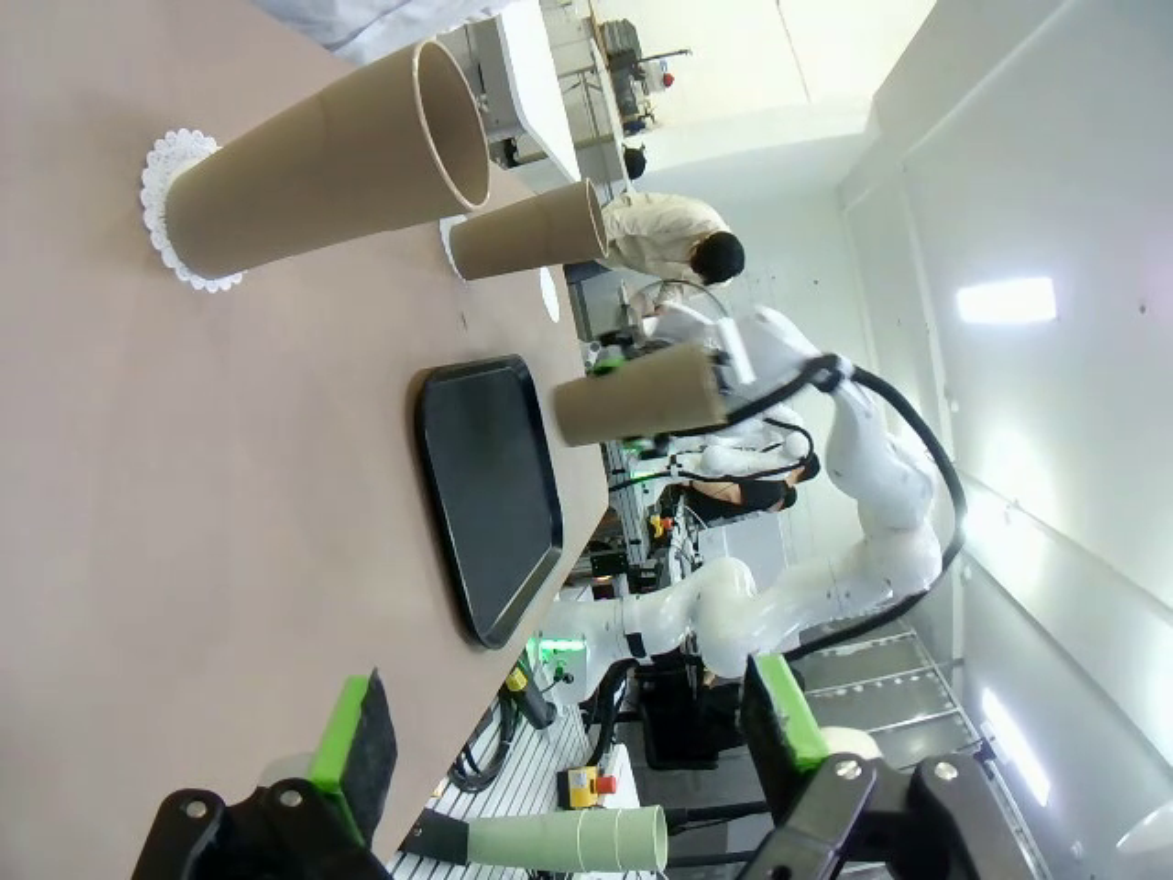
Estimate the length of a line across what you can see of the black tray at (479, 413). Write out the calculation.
Actual size ≈ 27.3 cm
Edges: (465, 364), (519, 621)
Size in the image = √((519 − 465)² + (621 − 364)²) = 263 px
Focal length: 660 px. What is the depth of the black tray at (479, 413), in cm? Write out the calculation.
Distance from the camera = focal length × actual size / size in the image = 660 × 27.3 / 263 = 68.5 cm
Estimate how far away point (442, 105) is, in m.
0.306
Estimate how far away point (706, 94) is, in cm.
432.0
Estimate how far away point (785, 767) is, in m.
0.096
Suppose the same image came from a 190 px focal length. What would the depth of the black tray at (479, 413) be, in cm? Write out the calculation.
Distance from the camera = focal length × actual size / size in the image = 190 × 27.3 / 263 = 19.7 cm
